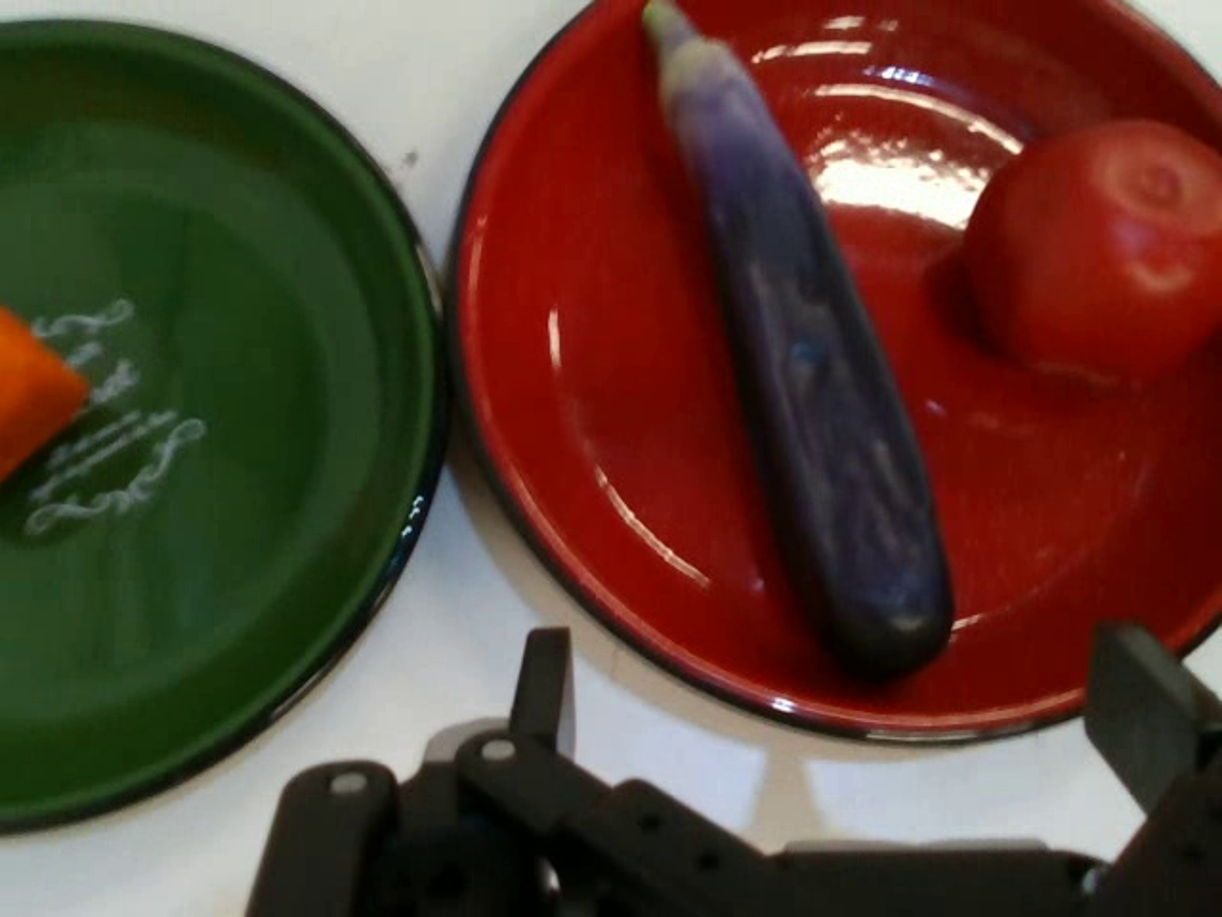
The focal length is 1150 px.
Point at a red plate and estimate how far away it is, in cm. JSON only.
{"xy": [1079, 495], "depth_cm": 34.5}
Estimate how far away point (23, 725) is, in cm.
30.9
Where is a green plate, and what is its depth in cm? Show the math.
Pixel: (205, 243)
Opposite edges: (222, 52), (222, 753)
Apparent size = 753 - 52 = 701 px
Actual size ~ 20.2 cm
Depth = focal length * actual size / apparent size = 1150 * 20.2 / 701 = 33.1 cm
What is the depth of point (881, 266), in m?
0.366
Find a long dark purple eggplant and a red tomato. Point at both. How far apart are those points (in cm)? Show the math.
Long dark purple eggplant: at (837, 449), depth ~ 31.0 cm
Red tomato: at (1093, 243), depth ~ 31.1 cm
Offset across the image ~ 8.7 cm
Depth offset = 31.1 - 31.0 = 0.1 cm
Straight-line distance = sqrt(offset across the image**2 + depth offset**2) = sqrt(8.7**2 + 0.1**2) = 8.7 cm
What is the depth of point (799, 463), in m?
0.313
